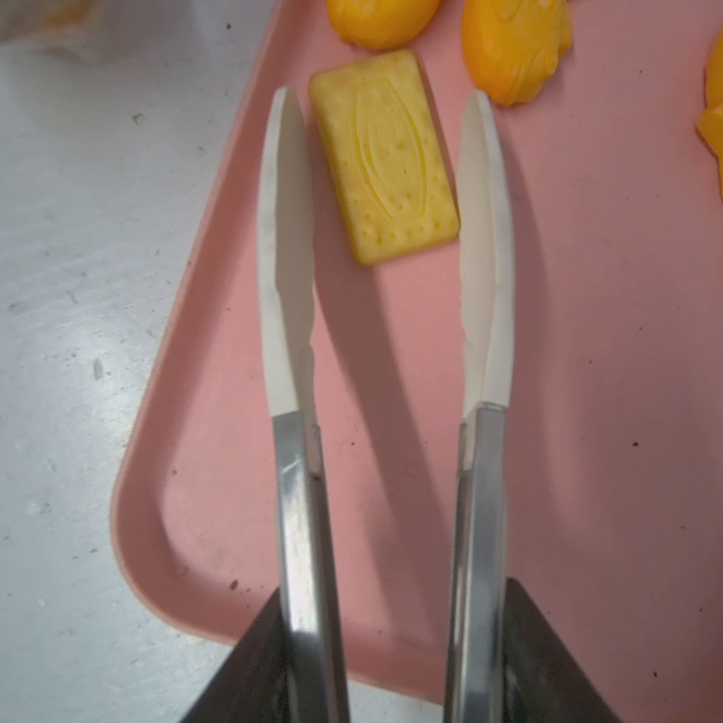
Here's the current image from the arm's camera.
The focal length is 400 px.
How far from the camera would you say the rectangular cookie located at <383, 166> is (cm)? 12.9 cm
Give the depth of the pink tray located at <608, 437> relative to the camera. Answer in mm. 145 mm
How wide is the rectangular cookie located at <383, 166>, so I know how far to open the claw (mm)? 37 mm
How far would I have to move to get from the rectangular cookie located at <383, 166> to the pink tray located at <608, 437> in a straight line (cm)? 11.7 cm
